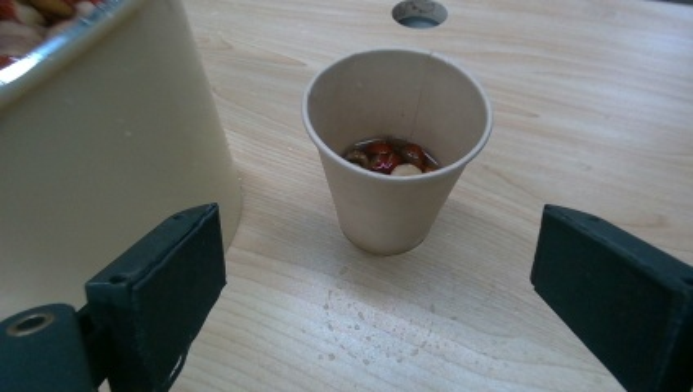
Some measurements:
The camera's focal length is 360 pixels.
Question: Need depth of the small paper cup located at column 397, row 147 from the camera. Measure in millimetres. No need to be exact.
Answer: 194 millimetres

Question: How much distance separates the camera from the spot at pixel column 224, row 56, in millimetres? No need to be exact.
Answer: 297 millimetres

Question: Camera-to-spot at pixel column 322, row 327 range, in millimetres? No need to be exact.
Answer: 172 millimetres

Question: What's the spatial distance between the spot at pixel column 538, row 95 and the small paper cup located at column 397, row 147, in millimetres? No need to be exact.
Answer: 135 millimetres

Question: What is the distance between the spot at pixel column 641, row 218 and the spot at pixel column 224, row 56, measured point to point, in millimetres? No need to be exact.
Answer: 313 millimetres

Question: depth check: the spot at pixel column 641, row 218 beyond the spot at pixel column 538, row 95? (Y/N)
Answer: N

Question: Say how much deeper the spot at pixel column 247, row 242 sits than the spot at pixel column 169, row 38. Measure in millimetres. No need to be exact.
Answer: 78 millimetres

